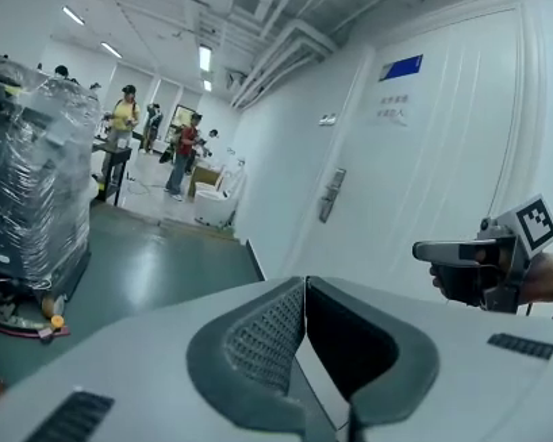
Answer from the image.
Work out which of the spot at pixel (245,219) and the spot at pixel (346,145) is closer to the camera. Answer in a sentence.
In the comparison between the spot at pixel (245,219) and the spot at pixel (346,145), the closer to the camera is the spot at pixel (346,145).
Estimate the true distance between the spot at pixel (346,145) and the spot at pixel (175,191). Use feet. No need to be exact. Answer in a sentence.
The actual distance between the spot at pixel (346,145) and the spot at pixel (175,191) is close to 12 ft.
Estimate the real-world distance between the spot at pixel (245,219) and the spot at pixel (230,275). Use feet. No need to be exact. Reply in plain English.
Straight-line distance, the spot at pixel (245,219) to the spot at pixel (230,275): 3 ft.
